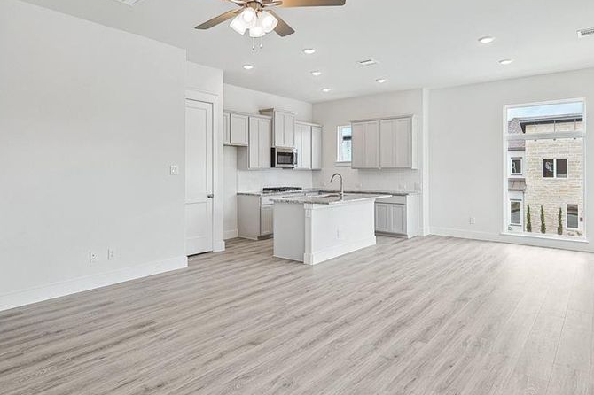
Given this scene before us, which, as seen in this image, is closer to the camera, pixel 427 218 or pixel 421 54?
pixel 421 54

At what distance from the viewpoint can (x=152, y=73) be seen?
4.76m

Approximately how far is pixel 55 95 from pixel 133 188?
1338mm

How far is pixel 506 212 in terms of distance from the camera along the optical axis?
295 inches

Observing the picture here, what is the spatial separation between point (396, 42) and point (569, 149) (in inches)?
151

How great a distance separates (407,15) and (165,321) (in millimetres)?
3854

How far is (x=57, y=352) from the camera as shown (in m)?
2.83

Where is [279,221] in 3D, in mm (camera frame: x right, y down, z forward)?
(-278, 355, 5949)

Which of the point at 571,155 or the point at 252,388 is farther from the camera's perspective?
the point at 571,155

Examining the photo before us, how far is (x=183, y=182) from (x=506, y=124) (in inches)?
228

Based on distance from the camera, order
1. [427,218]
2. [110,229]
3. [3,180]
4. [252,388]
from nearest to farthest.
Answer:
1. [252,388]
2. [3,180]
3. [110,229]
4. [427,218]

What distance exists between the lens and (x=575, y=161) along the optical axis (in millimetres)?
6814

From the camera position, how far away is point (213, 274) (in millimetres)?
4986

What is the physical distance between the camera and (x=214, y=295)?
164 inches

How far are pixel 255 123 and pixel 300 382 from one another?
552cm

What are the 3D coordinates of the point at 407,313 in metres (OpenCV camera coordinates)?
(1.00, 1.06, 3.83)

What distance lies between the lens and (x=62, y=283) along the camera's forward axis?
3981 mm

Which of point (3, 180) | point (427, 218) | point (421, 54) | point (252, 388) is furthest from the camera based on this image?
point (427, 218)

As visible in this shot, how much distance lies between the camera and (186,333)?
3.21 metres

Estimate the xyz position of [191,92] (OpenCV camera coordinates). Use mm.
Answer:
(-1613, -1593, 5776)

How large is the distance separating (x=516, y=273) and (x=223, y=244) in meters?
4.12

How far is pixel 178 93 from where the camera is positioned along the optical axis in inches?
201

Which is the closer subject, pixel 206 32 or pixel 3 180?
pixel 3 180
